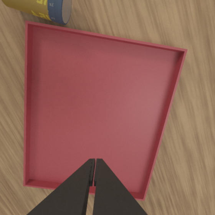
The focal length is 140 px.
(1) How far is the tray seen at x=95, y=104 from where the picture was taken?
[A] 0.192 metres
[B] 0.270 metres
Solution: A
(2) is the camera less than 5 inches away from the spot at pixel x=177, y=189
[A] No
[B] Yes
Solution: A
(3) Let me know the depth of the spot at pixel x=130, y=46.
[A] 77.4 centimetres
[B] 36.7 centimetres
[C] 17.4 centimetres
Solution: C
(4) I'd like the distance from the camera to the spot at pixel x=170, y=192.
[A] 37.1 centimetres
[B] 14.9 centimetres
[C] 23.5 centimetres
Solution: C
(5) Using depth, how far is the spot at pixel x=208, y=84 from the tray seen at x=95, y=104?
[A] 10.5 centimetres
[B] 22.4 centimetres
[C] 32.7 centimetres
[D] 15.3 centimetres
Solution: D
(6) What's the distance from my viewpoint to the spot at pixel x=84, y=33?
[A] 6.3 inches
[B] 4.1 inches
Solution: A
